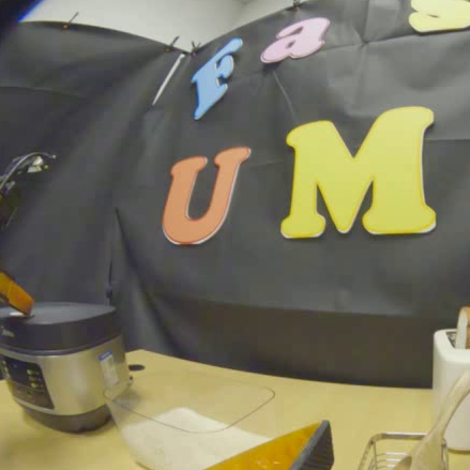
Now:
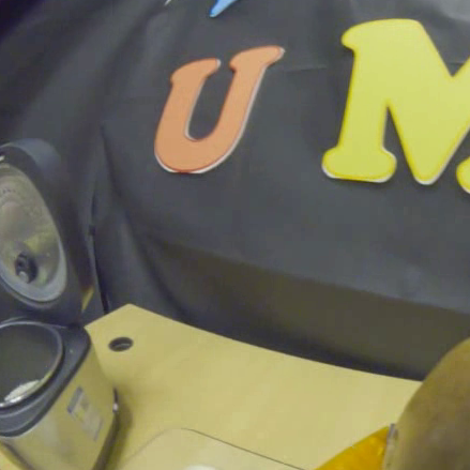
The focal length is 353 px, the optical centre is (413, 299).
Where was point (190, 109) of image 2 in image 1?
[188, 196]
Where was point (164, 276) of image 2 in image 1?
[169, 326]
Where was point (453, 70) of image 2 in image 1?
[353, 153]
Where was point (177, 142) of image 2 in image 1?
[179, 221]
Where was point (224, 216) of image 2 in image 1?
[216, 272]
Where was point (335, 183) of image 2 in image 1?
[290, 241]
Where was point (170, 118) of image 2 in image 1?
[173, 203]
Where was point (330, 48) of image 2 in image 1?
[280, 147]
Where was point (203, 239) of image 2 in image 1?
[201, 291]
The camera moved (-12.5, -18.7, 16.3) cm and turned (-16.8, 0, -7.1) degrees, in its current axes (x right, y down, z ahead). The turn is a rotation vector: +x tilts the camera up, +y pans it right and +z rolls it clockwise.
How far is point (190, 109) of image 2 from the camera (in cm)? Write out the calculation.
Match in image 1: (188, 196)
Lens distortion: too large to triangulate
Depth by eye ≈ 50.3 cm
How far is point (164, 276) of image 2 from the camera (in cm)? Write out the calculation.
Match in image 1: (169, 326)
Lens distortion: too large to triangulate
Depth by eye ≈ 65.8 cm
